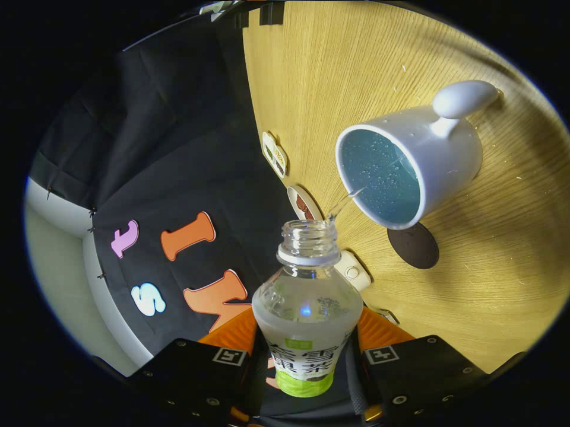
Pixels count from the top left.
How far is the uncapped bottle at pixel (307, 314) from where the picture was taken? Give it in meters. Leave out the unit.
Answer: 0.081
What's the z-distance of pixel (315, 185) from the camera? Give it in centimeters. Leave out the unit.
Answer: 47.1
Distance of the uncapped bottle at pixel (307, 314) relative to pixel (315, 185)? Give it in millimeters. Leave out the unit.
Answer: 417
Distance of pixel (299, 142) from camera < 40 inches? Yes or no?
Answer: Yes
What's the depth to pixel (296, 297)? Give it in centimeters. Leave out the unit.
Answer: 8.8
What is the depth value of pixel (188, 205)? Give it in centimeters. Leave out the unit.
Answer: 84.9
